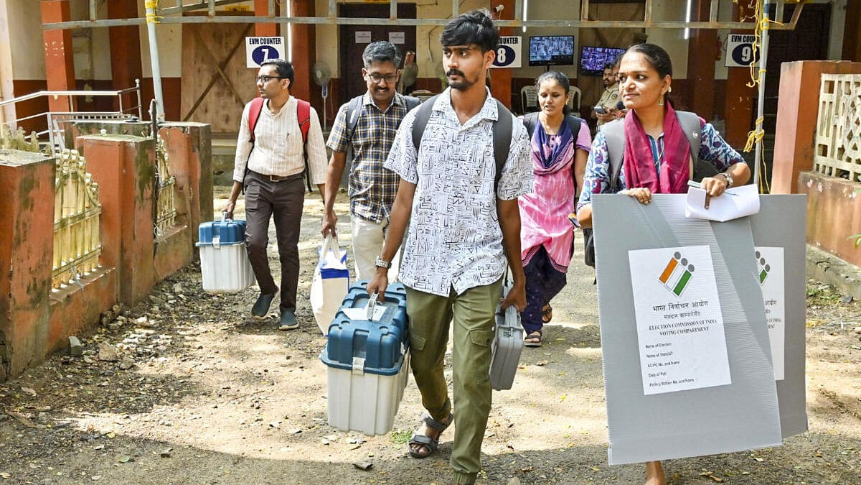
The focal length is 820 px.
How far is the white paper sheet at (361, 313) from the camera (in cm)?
332.6
